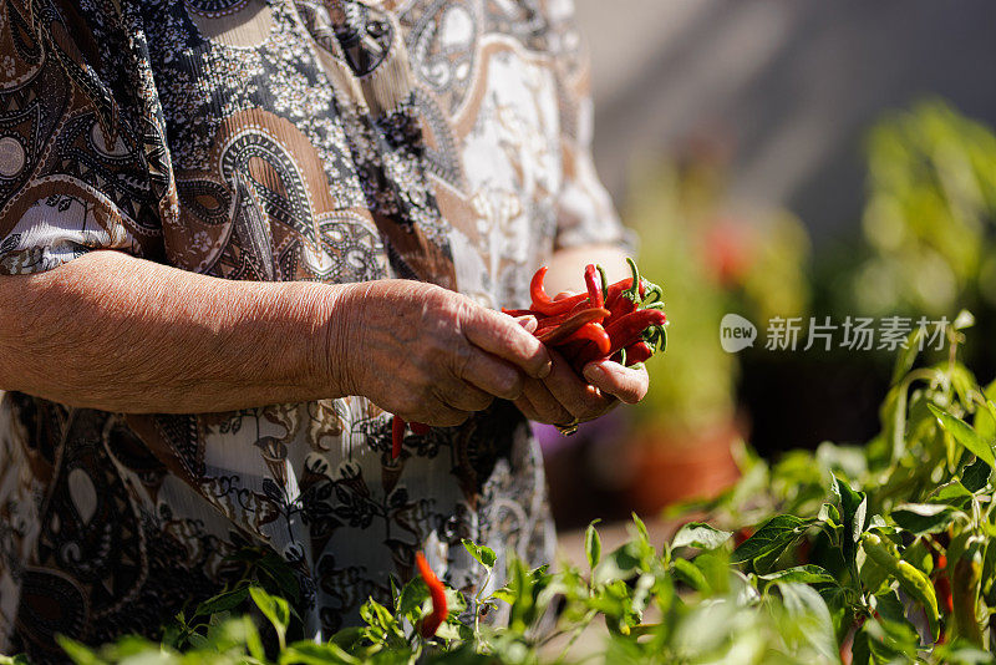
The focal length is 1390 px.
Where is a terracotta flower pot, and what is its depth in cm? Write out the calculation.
Location: (681, 466)
Opposite edges: (631, 486), (740, 436)
Size in pixels = √((740 - 631)² + (486 - 436)²) = 120 px
Actual size ≈ 18.9 cm
Distance = focal length · actual size / size in pixels = 1390 · 18.9 / 120 = 218.9 cm
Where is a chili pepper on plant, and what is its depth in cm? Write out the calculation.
Location: (905, 579)
Opposite edges: (865, 533), (939, 636)
Size in pixels = √((939 - 865)² + (636 - 533)²) = 127 px
Actual size ≈ 7.5 cm
Distance = focal length · actual size / size in pixels = 1390 · 7.5 / 127 = 82.1 cm
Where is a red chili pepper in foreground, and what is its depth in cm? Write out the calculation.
Location: (624, 334)
Opposite edges: (577, 363), (660, 310)
Size in pixels = √((660 - 577)² + (363 - 310)²) = 98 px
Actual size ≈ 6.5 cm
Distance = focal length · actual size / size in pixels = 1390 · 6.5 / 98 = 92.2 cm
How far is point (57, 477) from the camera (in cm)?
101.9
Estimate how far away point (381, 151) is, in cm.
99.1
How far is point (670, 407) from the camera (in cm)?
216.8
